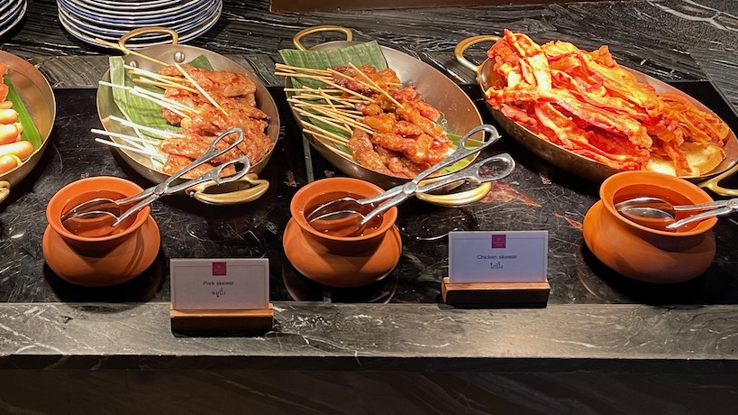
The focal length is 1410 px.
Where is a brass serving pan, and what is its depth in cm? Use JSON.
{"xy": [597, 168], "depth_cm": 137.7}
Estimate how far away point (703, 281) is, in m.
1.286
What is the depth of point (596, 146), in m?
1.405
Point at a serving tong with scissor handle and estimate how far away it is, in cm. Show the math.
Pixel: (423, 179)
Edge pixels: (307, 220), (510, 155)
Span in the image = √((510 - 307)² + (220 - 155)²) = 213 px
True span ≈ 19.6 cm
Depth = focal length · true span / span in the image = 1410 · 19.6 / 213 = 129.7 cm
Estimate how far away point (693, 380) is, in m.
1.229
